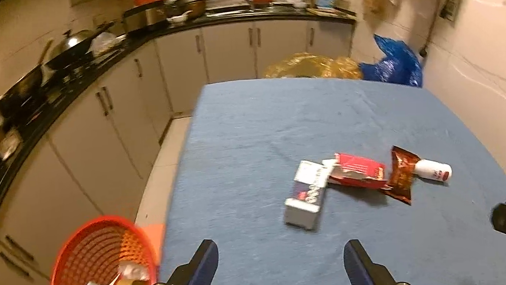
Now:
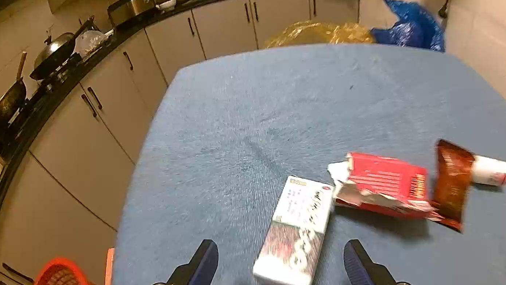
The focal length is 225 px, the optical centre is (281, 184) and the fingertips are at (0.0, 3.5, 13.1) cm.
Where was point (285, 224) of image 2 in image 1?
[301, 182]
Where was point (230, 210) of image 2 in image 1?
[262, 181]
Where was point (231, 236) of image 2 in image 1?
[263, 196]
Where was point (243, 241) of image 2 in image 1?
[271, 198]
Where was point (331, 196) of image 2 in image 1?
[326, 173]
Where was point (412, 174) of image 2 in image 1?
[376, 167]
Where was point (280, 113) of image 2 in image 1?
[291, 127]
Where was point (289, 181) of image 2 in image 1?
[302, 162]
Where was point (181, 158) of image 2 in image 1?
[222, 149]
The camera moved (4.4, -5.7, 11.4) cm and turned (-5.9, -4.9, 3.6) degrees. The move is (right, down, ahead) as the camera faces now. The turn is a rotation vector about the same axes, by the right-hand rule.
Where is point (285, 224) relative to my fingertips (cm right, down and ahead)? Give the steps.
Same point in image 1: (301, 182)
Lens distortion: small
With the camera's turn undone = (301, 182) rotated by (5.9, 4.9, -3.6) degrees = (320, 157)
Disparity in y = 157 − 224 = -67 px
Pixels from centre = 157 − 184 = -27 px
Depth = (focal length × move down − pixels from centre × move ahead) / disparity = (225 × (-5.7) − (-27) × 11.4) / (-67) = (-1282.5 − (-307.8)) / (-67) = -974.7 / (-67) = 14.5 cm
Right of the camera = (x − centre x) × depth / focal length = (285 − 281) × 14.5 / 225 = 0.3 cm
Down from the camera = (y − centre y) × depth / focal length = (224 − 184) × 14.5 / 225 = 2.6 cm
Offset = (right, down, depth) − fingertips = (0.3, 2.6, 14.5) − (0.0, 3.5, 13.1) = (0.3, -0.9, 1.4) cm
Between the fingers? no
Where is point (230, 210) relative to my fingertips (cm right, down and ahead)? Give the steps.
Same point in image 1: (262, 181)
Lens distortion: small
With the camera's turn undone = (262, 181) rotated by (5.9, 4.9, -3.6) degrees = (280, 158)
Disparity in y = 158 − 210 = -52 px
Pixels from centre = 158 − 184 = -26 px
Depth = (focal length × move down − pixels from centre × move ahead) / disparity = (225 × (-5.7) − (-26) × 11.4) / (-52) = (-1282.5 − (-296.4)) / (-52) = -986.1 / (-52) = 19.0 cm
Right of the camera ≈ -4.4 cm
Down from the camera ≈ 2.3 cm
Offset = (right, down, depth) − fingertips = (-4.4, 2.3, 19.0) − (0.0, 3.5, 13.1) = (-4.4, -1.2, 5.9) cm
Between the fingers? no
